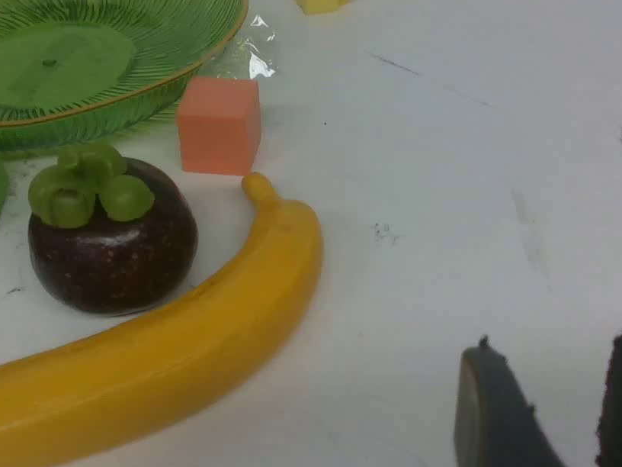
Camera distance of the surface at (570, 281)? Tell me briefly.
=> Around 11.7 in.
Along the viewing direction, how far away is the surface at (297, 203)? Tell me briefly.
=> About 11.9 in from the camera.
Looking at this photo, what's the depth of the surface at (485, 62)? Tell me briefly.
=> 16.8 in, roughly.
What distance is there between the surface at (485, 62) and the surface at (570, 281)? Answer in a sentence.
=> It's about 7.1 in.
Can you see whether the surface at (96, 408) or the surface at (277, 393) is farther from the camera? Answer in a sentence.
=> I think the surface at (277, 393).
